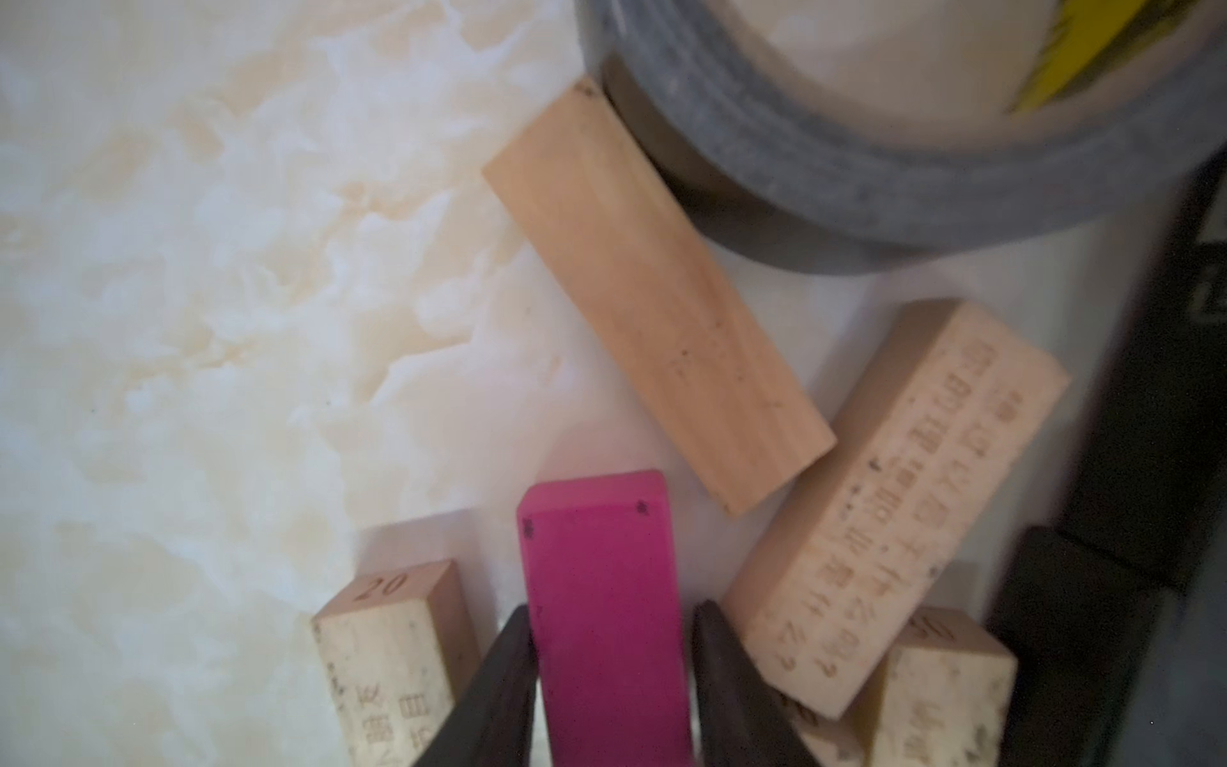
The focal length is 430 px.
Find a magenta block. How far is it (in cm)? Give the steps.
Pixel: (594, 525)
Opposite edges: (533, 634), (680, 617)
Size in the image = sqrt((680 - 533)**2 + (634 - 617)**2) = 148 px
True size ~ 2.8 cm
Depth = focal length * true size / size in the image = 430 * 2.8 / 148 = 8.1 cm
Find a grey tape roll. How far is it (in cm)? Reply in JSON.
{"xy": [875, 190], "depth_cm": 5.8}
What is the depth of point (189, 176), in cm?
8.9
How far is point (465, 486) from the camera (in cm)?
9.6
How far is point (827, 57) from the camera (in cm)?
8.2
